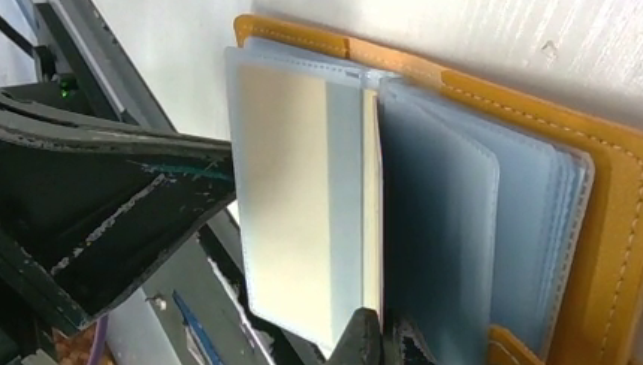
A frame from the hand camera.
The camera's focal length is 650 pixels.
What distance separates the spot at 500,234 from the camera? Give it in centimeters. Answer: It's about 13.2 centimeters away.
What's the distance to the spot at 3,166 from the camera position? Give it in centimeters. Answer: Its depth is about 19.5 centimeters.
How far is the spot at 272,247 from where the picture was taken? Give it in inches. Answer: Its depth is about 8.5 inches.
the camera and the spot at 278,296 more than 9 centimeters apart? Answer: yes
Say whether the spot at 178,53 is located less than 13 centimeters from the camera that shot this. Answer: no
